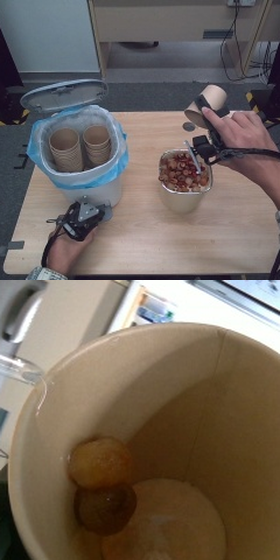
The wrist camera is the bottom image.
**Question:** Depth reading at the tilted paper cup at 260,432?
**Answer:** 0.101 metres.

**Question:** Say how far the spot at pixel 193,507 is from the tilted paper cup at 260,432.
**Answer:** 0.065 metres.

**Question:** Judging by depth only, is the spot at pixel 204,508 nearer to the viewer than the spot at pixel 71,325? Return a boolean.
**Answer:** True

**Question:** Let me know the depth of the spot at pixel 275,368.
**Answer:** 0.089 metres.

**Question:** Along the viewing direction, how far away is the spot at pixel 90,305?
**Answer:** 1.403 metres.

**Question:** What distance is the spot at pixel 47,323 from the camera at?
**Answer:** 1.402 metres.

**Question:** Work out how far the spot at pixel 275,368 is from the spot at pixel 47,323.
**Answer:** 1.466 metres.

